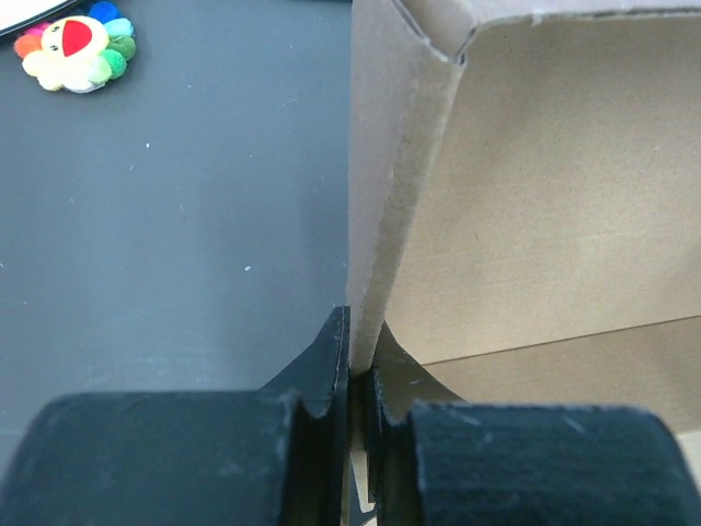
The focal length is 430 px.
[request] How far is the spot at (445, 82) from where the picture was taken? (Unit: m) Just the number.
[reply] 0.050
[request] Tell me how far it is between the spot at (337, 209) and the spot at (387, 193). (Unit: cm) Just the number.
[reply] 23.7
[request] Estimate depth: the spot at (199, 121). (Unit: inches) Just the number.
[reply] 11.5
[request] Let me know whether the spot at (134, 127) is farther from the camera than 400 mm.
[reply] nope
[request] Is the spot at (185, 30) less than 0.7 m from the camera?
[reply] yep
